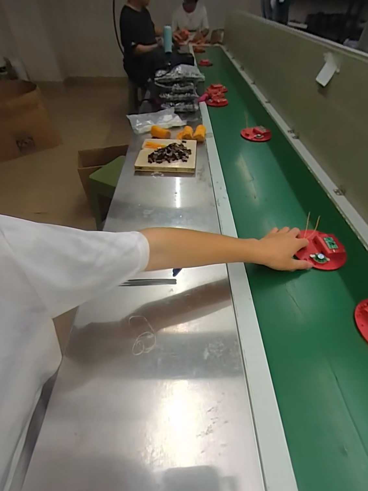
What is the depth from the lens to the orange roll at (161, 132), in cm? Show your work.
Edges: (150, 131), (170, 134)
True size across the view ~ 8.3 cm
Size in the image = sqrt((170 - 150)**2 + (134 - 131)**2) = 20 px
Focal length ~ 240 px
Distance = focal length * true size / size in the image = 240 * 8.3 / 20 = 99.6 cm
